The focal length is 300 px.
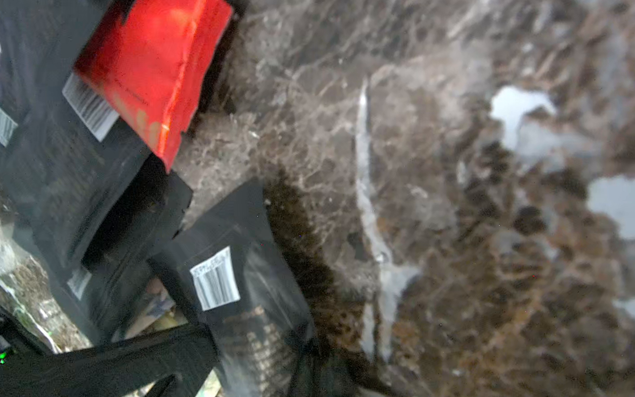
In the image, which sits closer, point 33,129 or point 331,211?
point 331,211

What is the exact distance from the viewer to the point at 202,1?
8.3 cm

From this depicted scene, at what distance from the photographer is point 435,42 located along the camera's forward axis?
0.06 metres

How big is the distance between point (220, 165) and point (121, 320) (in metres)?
0.08

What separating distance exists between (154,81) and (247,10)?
36 mm

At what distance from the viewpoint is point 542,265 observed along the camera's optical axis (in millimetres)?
63

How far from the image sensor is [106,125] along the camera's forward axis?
119 millimetres

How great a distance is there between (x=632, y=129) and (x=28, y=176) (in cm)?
21.3

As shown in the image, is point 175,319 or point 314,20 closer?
point 314,20

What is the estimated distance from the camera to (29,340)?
0.917ft

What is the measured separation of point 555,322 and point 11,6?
0.618ft

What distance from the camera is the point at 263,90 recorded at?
90 millimetres

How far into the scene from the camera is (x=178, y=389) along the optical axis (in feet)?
0.35

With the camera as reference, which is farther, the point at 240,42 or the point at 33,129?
the point at 33,129

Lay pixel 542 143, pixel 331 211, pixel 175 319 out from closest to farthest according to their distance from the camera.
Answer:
pixel 542 143
pixel 331 211
pixel 175 319

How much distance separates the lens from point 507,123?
0.06 metres

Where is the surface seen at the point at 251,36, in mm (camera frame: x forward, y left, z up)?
(87, 19, 44)

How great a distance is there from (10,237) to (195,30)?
0.956 feet

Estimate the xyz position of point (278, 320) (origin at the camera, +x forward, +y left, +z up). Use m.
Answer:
(0.097, 0.012, -0.036)

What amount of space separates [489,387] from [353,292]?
38 mm

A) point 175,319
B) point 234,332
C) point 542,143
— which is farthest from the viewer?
point 175,319

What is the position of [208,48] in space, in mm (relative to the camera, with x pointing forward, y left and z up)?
(85, 31, 40)

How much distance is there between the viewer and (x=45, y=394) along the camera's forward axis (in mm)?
81
